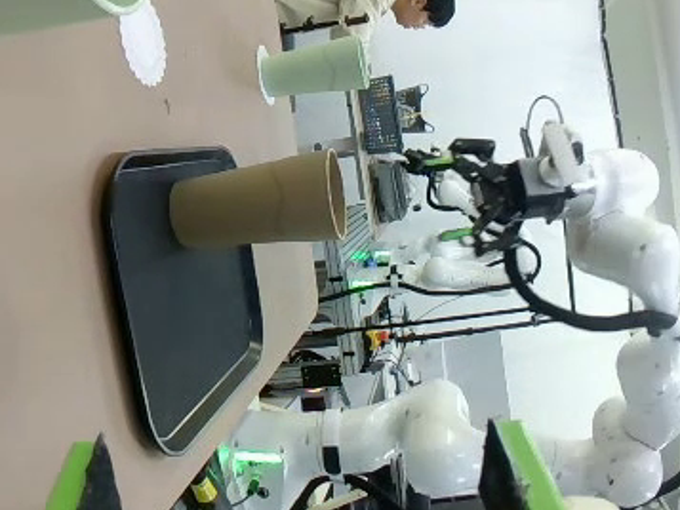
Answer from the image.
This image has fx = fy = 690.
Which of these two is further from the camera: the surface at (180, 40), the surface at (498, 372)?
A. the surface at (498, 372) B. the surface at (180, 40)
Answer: A. the surface at (498, 372)
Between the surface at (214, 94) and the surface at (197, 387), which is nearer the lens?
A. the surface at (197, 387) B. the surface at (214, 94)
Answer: A. the surface at (197, 387)
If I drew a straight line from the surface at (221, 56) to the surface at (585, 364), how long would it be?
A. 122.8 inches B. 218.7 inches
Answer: A. 122.8 inches
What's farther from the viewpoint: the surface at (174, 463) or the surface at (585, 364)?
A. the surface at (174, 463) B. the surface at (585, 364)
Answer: B. the surface at (585, 364)
